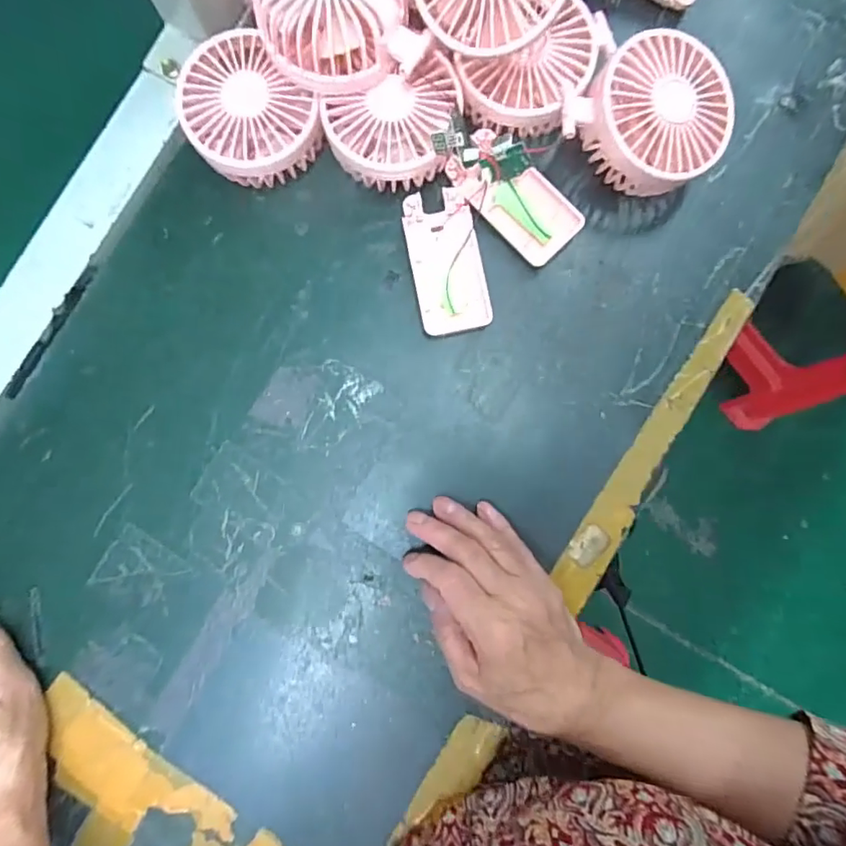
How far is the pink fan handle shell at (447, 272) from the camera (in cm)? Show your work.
Endpoints: (417, 192), (447, 335)
Actual size: about 9.6 cm
Apparent size = sqrt((447 - 417)^2 + (335 - 192)^2) = 146 px
Focal length: about 540 px
Depth = focal length * actual size / apparent size = 540 * 9.6 / 146 = 35.5 cm
